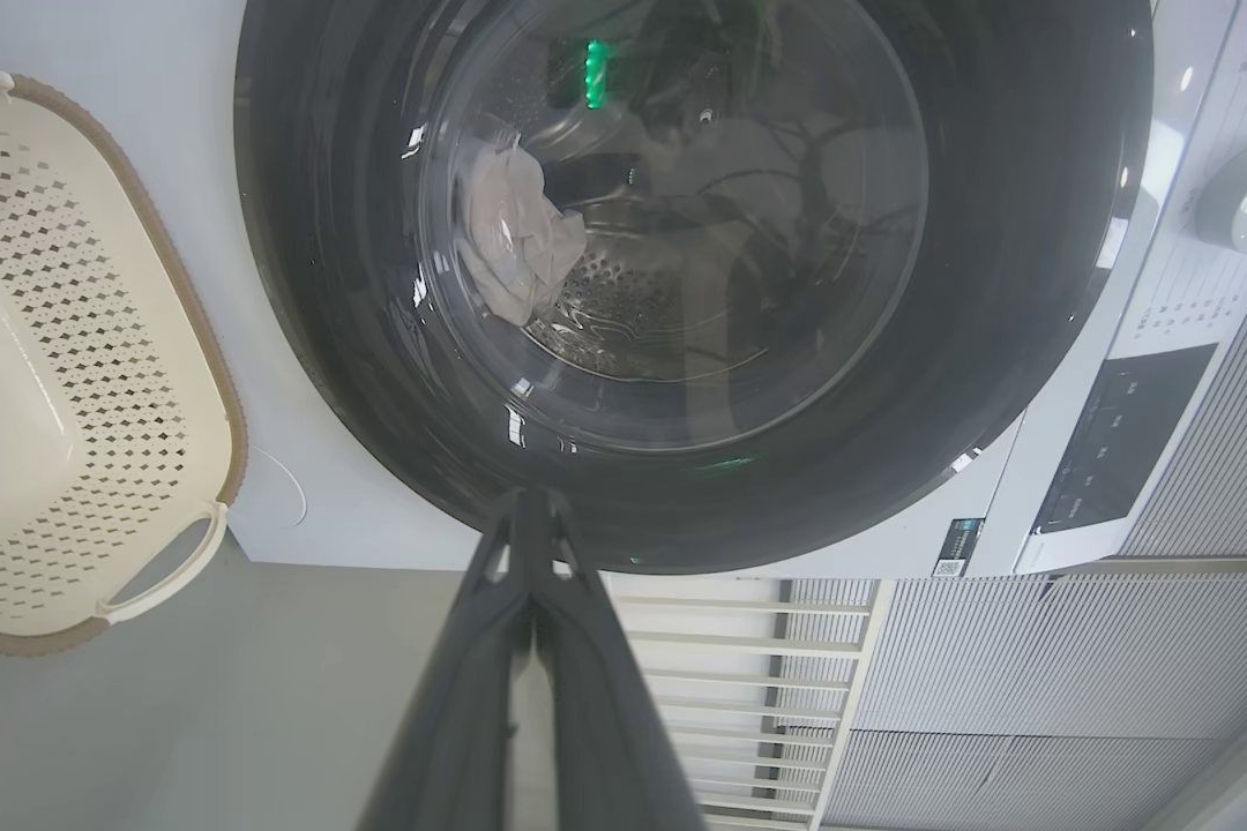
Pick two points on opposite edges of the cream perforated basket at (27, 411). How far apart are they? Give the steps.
Actual span ≈ 29.0 cm
Endpoints: (27, 80), (27, 653)
Span in pixels = 653 − 80 = 573 px
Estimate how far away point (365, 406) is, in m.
0.36
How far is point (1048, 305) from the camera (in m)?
0.26
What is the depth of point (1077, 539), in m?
0.39
